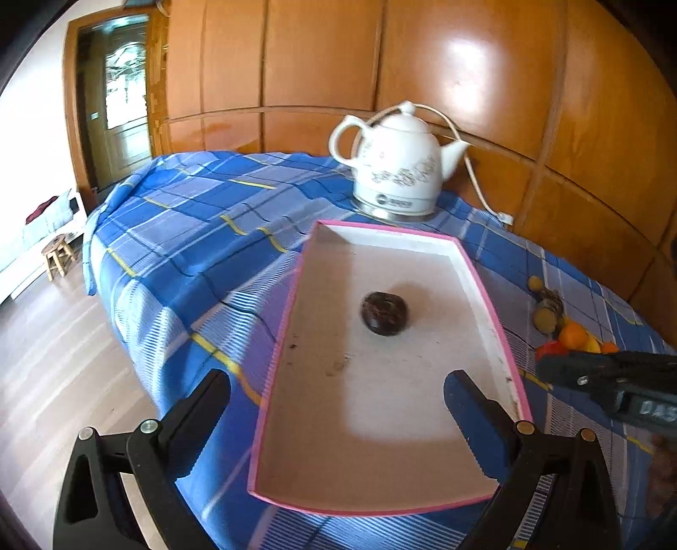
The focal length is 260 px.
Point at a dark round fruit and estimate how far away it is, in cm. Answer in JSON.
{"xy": [384, 312], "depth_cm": 21.1}
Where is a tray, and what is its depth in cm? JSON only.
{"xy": [358, 432], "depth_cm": 16.0}
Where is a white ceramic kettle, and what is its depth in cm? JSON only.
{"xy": [400, 165], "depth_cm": 34.4}
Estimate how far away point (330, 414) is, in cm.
16.9
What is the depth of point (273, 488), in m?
0.12
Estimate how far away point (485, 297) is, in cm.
23.3
